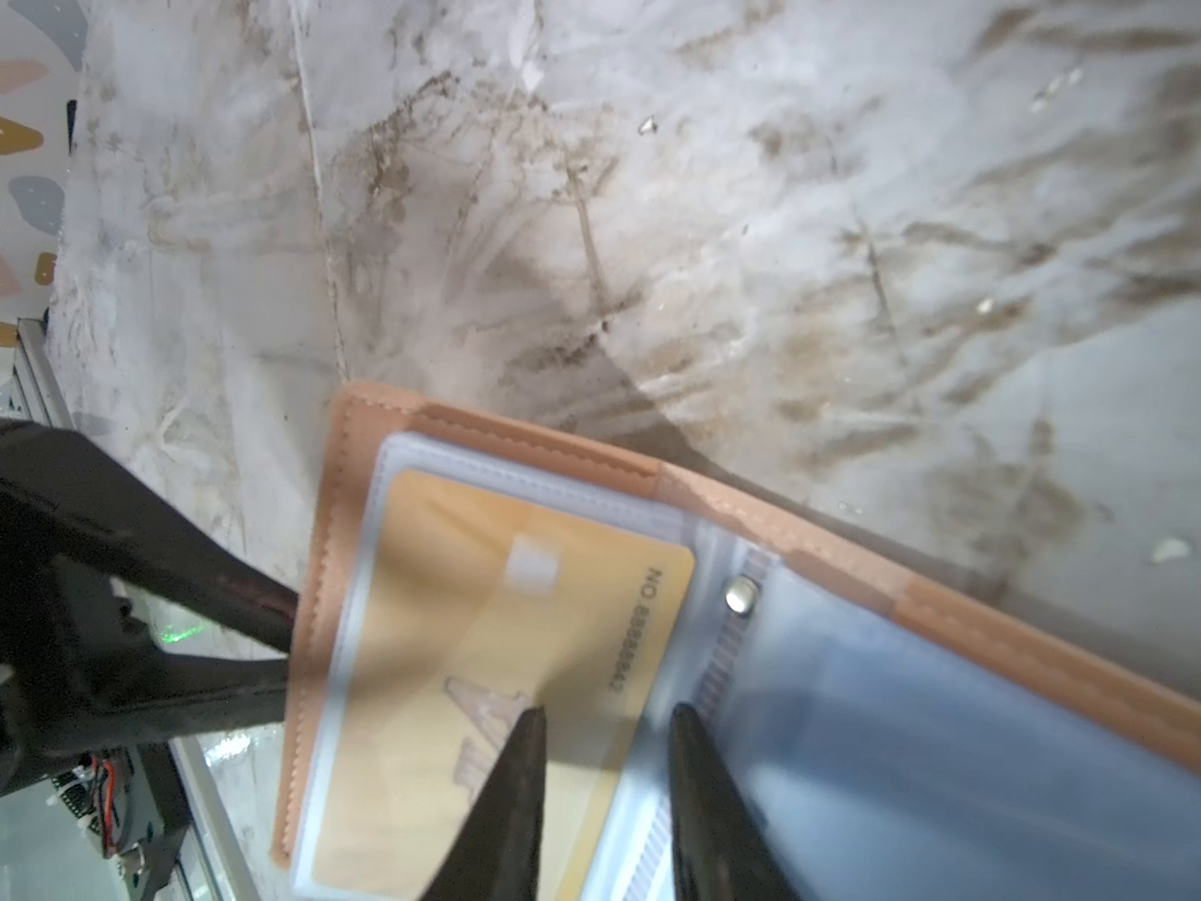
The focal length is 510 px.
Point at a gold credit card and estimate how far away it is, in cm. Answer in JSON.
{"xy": [522, 608], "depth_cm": 8.8}
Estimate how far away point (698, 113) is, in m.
0.10
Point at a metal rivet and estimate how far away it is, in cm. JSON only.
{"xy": [741, 592], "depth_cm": 8.8}
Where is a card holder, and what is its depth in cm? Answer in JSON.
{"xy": [922, 783], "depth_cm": 7.4}
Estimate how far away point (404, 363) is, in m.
0.14
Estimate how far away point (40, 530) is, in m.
0.09
